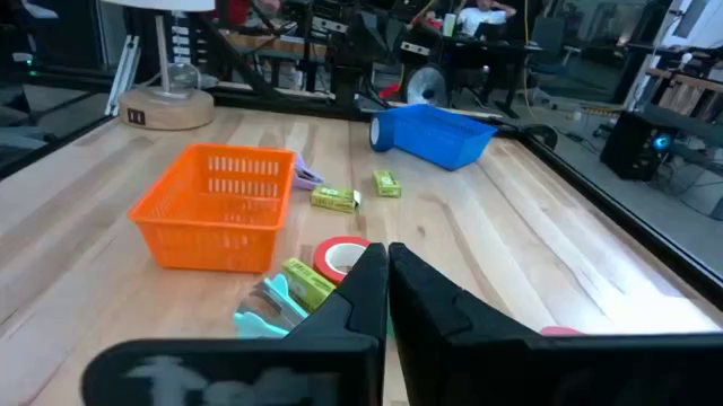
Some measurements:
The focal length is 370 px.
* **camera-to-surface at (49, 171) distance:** 405 millimetres.
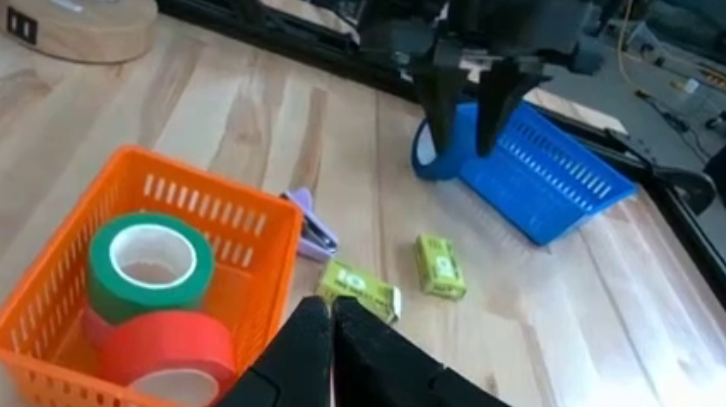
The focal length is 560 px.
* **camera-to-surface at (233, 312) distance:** 320 millimetres.
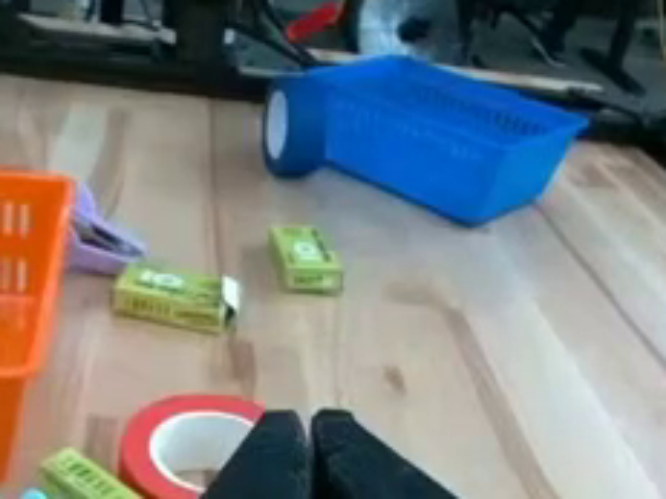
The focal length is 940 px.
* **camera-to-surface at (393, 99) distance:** 670 millimetres.
